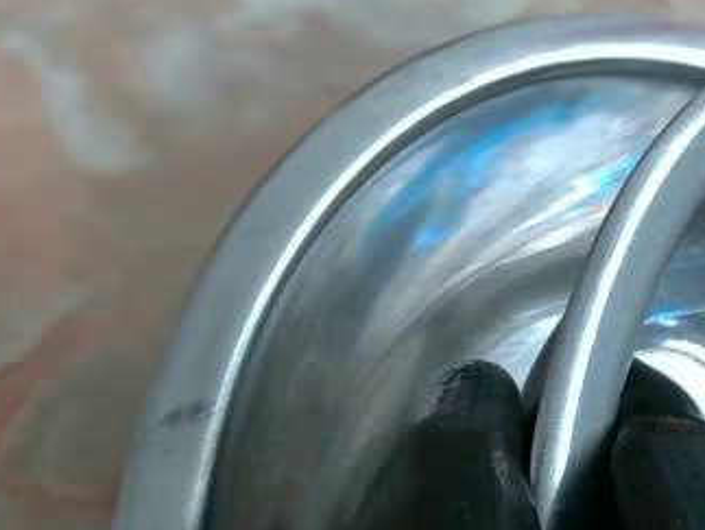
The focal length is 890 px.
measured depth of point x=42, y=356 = 13.2 cm.
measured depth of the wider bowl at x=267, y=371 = 11.0 cm.
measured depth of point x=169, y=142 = 15.3 cm.
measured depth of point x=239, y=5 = 17.3 cm.
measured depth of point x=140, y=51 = 16.2 cm.
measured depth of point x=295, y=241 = 11.3 cm.
